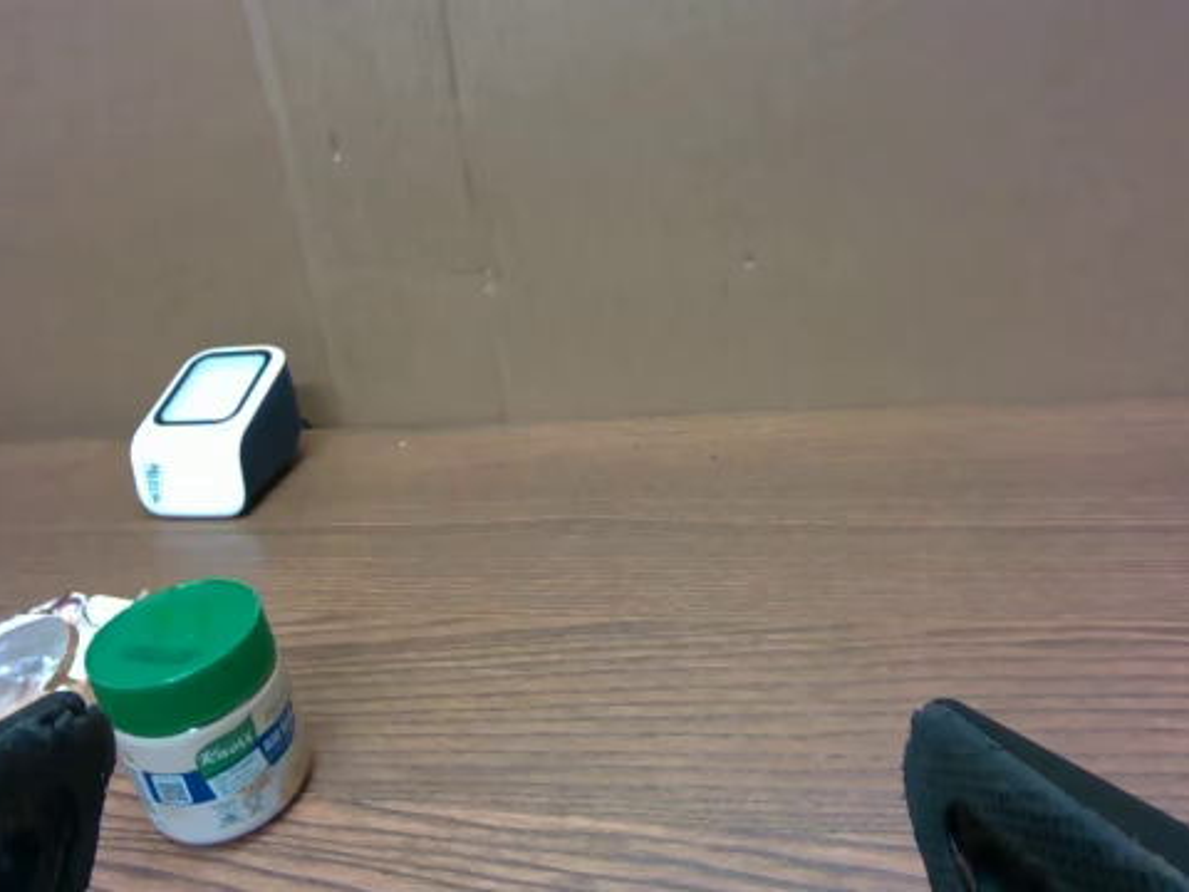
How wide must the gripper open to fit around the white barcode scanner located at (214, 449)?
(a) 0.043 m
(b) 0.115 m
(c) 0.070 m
(b)
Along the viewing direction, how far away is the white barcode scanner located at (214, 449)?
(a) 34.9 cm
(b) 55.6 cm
(b)
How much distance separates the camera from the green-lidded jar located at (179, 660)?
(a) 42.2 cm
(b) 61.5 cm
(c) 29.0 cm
(c)
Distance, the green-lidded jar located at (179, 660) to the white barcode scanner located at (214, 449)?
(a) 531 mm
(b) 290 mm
(b)
